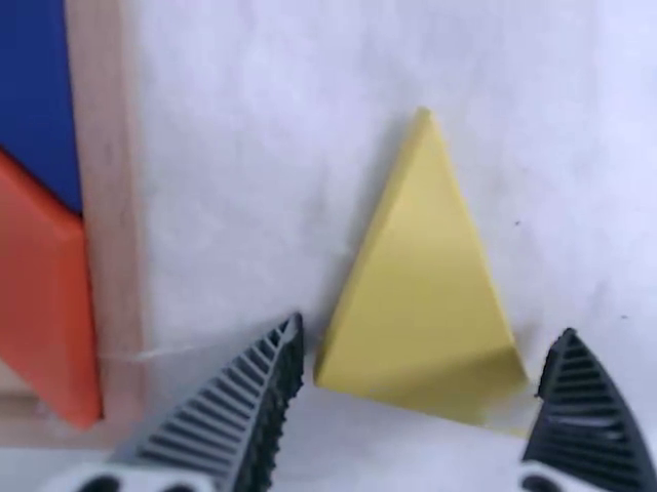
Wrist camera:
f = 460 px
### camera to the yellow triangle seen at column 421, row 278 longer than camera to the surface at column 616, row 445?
yes

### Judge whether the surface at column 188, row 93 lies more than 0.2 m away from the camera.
no

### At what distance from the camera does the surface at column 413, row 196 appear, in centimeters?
That's 9.9 cm.

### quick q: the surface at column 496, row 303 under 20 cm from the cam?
yes

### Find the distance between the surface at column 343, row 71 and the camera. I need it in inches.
Estimated at 3.6 in.

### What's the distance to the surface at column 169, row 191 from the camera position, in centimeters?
Around 9.9 cm.

